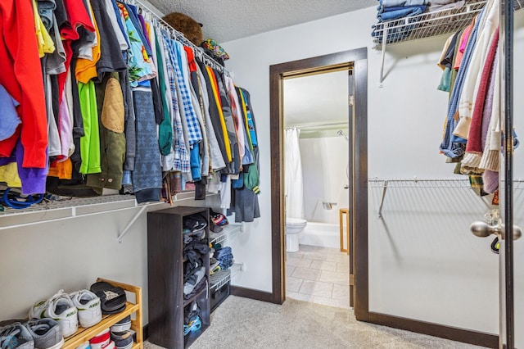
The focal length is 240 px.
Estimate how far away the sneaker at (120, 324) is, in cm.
120.9
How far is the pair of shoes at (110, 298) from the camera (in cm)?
116.6
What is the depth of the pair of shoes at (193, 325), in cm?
165.0
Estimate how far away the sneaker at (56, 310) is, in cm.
99.7
